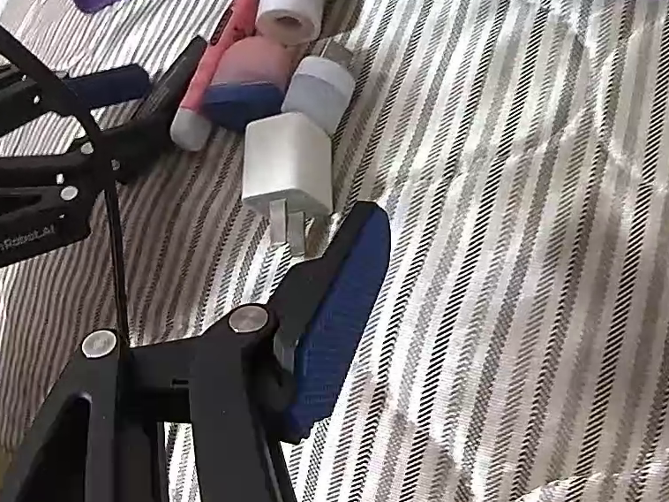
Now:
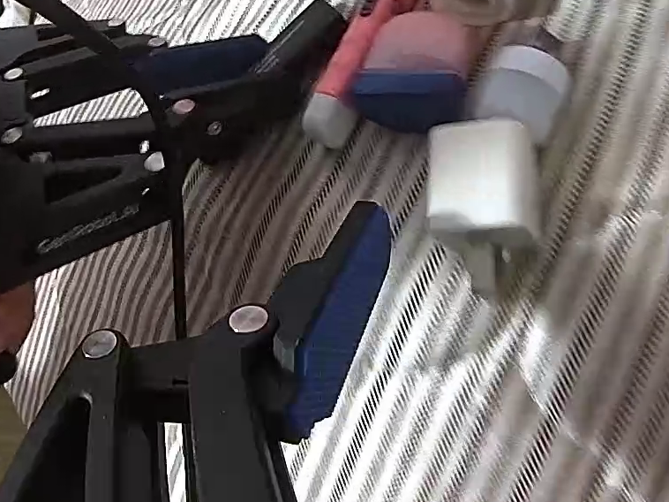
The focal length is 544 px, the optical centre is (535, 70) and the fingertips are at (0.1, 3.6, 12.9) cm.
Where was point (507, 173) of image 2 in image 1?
[293, 154]
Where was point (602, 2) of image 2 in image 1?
[390, 15]
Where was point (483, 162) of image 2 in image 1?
[275, 145]
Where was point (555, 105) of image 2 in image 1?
[345, 102]
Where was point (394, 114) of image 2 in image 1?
[236, 120]
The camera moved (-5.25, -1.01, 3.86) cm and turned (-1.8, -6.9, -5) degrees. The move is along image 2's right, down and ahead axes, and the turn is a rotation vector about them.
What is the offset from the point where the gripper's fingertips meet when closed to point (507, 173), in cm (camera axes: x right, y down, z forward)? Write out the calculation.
Match in image 1: (293, 154)
Lens distortion: too large to triangulate
Estimated depth ≈ 12.9 cm
Right of the camera = (x - centre x) · depth / focal length = (507 - 535) · 12.9 / 544 = -0.7 cm
Down from the camera = (y - centre y) · depth / focal length = (173 - 70) · 12.9 / 544 = 2.4 cm
Offset = (right, down, depth) - fingertips = (-0.7, 2.4, 12.9) - (0.1, 3.6, 12.9) = (-0.8, -1.2, 0.0) cm
Between the fingers? maybe
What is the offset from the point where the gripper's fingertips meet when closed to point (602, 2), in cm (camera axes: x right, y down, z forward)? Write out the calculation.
Match in image 1: (390, 15)
Lens distortion: small
Corrected for the turn = (390, 15) rotated by (1.8, 6.9, 5) degrees = (464, -10)
Disparity in x = 464 - 602 = -138 px
Pixels from centre = 464 - 535 = -71 px
Depth = (focal length · move right - pixels from centre · move ahead) / disparity = (544 · (-5.25) - (-71) · 3.86) / (-138) = (-2856 - (-274.06)) / (-138) = -2581.94 / (-138) = 18.7 cm
Right of the camera = (x - centre x) · depth / focal length = (602 - 535) · 18.7 / 544 = 2.3 cm
Down from the camera = (y - centre y) · depth / focal length = (2 - 70) · 18.7 / 544 = -2.3 cm
Offset = (right, down, depth) - fingertips = (2.3, -2.3, 18.7) - (0.1, 3.6, 12.9) = (2.2, -5.9, 5.8) cm
Between the fingers? no
